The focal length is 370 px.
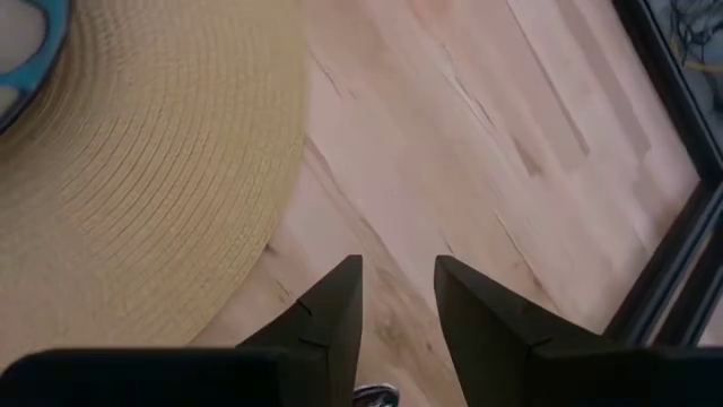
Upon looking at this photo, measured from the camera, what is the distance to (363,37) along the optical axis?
0.808ft

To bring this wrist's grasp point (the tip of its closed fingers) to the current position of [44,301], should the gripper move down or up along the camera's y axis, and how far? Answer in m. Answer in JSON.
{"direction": "down", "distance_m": 0.024}

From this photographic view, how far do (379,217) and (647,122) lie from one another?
13.04 inches

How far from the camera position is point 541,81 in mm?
316

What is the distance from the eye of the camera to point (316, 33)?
0.232 meters

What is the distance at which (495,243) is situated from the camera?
275 mm

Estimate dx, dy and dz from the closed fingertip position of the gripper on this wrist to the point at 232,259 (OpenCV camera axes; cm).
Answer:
(-8.2, 0.9, 8.8)

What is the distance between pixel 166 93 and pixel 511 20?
274 mm

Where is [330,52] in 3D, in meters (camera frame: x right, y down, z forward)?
(-0.022, -0.100, 0.235)

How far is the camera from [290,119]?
0.219 meters

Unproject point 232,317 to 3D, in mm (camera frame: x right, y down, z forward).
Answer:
(-71, 59, 195)

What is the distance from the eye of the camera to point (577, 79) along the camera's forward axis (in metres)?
0.336

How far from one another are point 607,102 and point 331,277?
0.378m

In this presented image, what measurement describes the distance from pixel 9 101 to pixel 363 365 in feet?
0.702

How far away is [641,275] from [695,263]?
0.080 metres

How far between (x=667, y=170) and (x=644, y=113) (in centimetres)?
6.5

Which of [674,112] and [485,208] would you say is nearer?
[485,208]

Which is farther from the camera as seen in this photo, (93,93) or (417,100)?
(417,100)

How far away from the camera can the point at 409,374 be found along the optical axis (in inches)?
9.26

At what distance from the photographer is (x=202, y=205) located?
19.4cm

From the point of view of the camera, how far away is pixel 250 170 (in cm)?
20.6

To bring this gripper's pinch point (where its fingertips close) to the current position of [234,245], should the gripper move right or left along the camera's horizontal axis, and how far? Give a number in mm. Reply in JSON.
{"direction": "left", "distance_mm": 81}

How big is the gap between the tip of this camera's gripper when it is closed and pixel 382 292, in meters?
0.129

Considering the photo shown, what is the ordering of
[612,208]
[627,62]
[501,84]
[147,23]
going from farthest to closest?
1. [627,62]
2. [612,208]
3. [501,84]
4. [147,23]

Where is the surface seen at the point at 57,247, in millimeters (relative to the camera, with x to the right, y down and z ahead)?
(-141, 18, 167)

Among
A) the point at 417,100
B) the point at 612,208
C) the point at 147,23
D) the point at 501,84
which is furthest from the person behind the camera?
the point at 612,208
